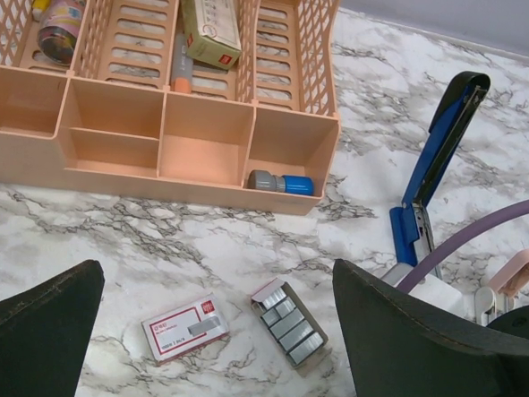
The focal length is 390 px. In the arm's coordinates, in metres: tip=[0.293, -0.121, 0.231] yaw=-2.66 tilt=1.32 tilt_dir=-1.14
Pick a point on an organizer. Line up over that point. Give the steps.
Organizer: at (29, 103)
Where the gripper would land: (172, 341)
Error right in the picture ≈ -0.147 m
Error up in the picture ≈ 0.202 m
Picture right, in the arm's axes = (cos(yaw), sin(yaw)) = (cos(-2.66), sin(-2.66)) = (-0.886, -0.463)
Picture up, in the arm's axes = (-sin(yaw), cos(yaw)) = (0.463, -0.886)
Move = error right × picture right + error up × picture up = -0.147 × (-0.886, -0.463) + 0.202 × (0.463, -0.886) = (0.224, -0.111) m
Goal = tip + move = (0.293, -0.121) + (0.224, -0.111) = (0.517, -0.232) m
Length of the move = √(0.224² + (-0.111)²) = 0.250 m
Lined up before the move (within 0.02 m)? 0.250 ≥ 0.02, so no
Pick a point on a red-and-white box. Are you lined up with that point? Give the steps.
Red-and-white box: at (191, 326)
Where the gripper would land: (172, 341)
Error right in the picture ≈ 0.016 m
Error up in the picture ≈ 0.013 m
Picture right, in the arm's axes = (cos(yaw), sin(yaw)) = (cos(-2.66), sin(-2.66)) = (-0.886, -0.463)
Picture up, in the arm's axes = (-sin(yaw), cos(yaw)) = (0.463, -0.886)
Move = error right × picture right + error up × picture up = 0.016 × (-0.886, -0.463) + 0.013 × (0.463, -0.886) = (-0.008, -0.019) m
Goal = tip + move = (0.293, -0.121) + (-0.008, -0.019) = (0.285, -0.140) m
Length of the move = √((-0.008)² + (-0.019)²) = 0.021 m
Lined up (within 0.02 m)? 0.021 ≥ 0.02, so no
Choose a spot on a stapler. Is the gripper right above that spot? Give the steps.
Stapler: at (467, 89)
Where the gripper would land: (172, 341)
Error right in the picture ≈ 0.242 m
Error up in the picture ≈ 0.211 m
Picture right, in the arm's axes = (cos(yaw), sin(yaw)) = (cos(-2.66), sin(-2.66)) = (-0.886, -0.463)
Picture up, in the arm's axes = (-sin(yaw), cos(yaw)) = (0.463, -0.886)
Move = error right × picture right + error up × picture up = 0.242 × (-0.886, -0.463) + 0.211 × (0.463, -0.886) = (-0.117, -0.299) m
Goal = tip + move = (0.293, -0.121) + (-0.117, -0.299) = (0.176, -0.420) m
Length of the move = √((-0.117)² + (-0.299)²) = 0.321 m
Lined up (within 0.02 m)? 0.321 ≥ 0.02, so no
